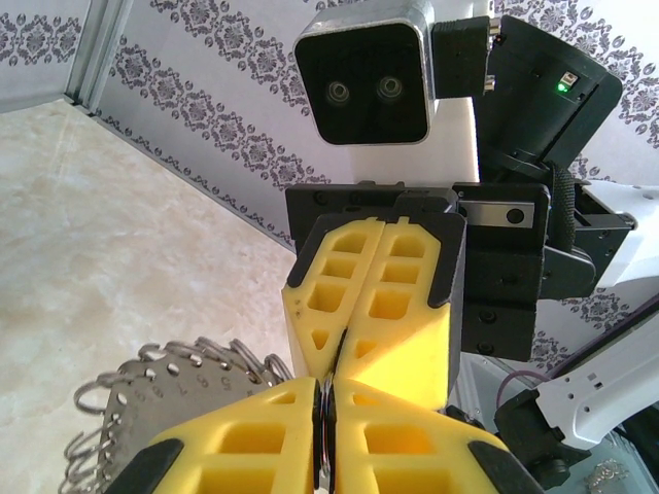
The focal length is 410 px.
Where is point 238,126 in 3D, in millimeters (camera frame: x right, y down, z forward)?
(-140, -207, 674)

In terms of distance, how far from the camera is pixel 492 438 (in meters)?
0.07

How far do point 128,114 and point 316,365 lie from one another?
0.73 metres

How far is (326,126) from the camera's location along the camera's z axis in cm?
15.0

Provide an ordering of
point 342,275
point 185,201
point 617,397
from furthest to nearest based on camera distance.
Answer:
point 185,201 → point 617,397 → point 342,275

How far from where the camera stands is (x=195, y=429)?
6.8 centimetres

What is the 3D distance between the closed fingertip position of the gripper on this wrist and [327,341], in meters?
0.02

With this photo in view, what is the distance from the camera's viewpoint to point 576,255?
0.22 m

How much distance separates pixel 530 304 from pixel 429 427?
104 millimetres

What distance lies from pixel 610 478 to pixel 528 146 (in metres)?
0.64

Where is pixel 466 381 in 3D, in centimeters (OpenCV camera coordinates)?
(24.3, 22.1, 68.0)

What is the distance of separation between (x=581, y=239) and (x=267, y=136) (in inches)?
21.10

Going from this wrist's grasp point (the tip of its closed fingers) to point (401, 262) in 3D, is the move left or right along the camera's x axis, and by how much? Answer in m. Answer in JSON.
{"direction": "right", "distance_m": 0.023}

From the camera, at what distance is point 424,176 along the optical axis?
0.16 meters

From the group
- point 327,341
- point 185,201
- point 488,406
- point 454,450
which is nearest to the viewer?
point 454,450

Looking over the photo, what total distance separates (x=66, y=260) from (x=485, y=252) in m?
0.41

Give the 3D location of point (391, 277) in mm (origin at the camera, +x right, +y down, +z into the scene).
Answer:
(21, 8, 123)

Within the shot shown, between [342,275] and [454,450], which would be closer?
[454,450]

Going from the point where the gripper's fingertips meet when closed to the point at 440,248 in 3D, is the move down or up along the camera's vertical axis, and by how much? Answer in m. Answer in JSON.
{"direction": "up", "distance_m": 0.035}

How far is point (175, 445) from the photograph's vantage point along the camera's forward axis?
6.3cm

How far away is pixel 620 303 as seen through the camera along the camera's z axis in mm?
713

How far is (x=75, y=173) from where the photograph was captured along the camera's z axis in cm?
50.5

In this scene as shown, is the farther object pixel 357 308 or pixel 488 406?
pixel 488 406

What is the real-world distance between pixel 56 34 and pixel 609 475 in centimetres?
102.5

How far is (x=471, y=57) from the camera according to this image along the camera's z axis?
0.12 metres

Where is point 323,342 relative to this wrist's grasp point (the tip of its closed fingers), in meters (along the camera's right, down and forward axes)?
(0.000, -0.009, 0.017)

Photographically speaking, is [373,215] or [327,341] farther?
[373,215]
